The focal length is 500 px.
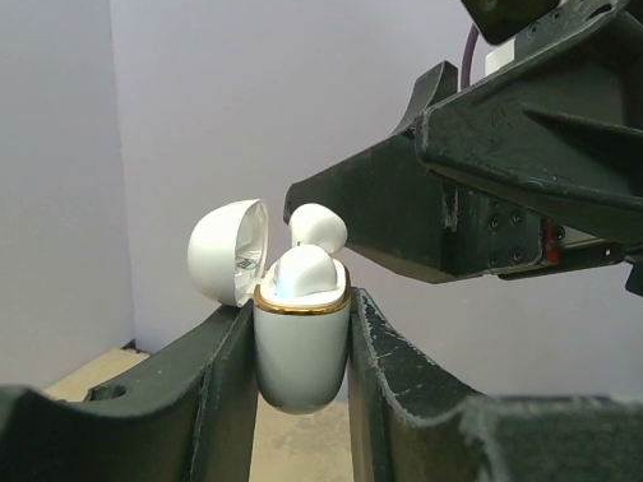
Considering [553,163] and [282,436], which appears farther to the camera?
[282,436]

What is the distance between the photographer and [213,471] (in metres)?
0.08

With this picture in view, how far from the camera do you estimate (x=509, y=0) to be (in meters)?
0.22

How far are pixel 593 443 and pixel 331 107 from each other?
0.66 metres

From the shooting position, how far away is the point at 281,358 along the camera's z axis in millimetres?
110

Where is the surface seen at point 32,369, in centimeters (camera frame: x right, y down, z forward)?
(-41.2, 18.3, 72.1)

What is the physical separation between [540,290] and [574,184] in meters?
0.55

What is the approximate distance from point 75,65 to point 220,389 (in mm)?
759

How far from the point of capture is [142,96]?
0.77 m

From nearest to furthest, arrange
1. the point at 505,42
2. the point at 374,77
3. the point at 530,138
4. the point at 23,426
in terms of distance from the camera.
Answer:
the point at 23,426, the point at 530,138, the point at 505,42, the point at 374,77

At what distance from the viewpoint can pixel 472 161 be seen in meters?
0.11

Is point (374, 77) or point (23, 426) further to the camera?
point (374, 77)

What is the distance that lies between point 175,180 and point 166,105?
11.7 cm

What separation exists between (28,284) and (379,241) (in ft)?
2.21

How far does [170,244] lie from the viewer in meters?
0.83

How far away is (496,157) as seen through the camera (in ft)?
0.38

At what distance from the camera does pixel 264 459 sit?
2.021 feet

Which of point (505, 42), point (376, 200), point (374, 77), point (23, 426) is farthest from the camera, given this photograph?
point (374, 77)

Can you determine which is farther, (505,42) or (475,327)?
(475,327)

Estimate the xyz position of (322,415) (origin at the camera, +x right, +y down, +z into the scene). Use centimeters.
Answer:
(0.1, 24.2, 70.2)

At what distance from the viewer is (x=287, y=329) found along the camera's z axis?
10.8 centimetres

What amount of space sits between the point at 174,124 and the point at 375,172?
65.3 centimetres

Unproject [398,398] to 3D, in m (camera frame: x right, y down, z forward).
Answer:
(0.011, 0.023, 0.072)
